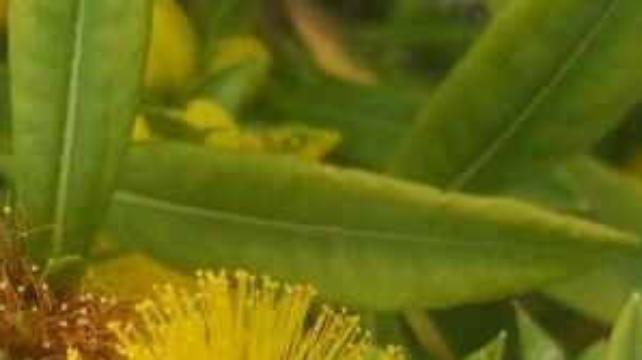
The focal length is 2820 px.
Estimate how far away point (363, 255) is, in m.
0.206
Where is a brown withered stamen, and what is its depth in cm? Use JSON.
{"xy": [11, 300], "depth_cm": 20.3}
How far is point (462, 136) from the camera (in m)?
0.221
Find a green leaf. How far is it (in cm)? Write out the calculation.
Location: (339, 229)
Endpoints: (115, 199), (615, 246)
Size in pixels = √((615 - 115)² + (246 - 199)²) = 502 px
Physical size ≈ 3.7 cm
Distance from the camera = focal length × physical size / size in pixels = 2820 × 3.7 / 502 = 20.8 cm
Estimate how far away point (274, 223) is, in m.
0.209
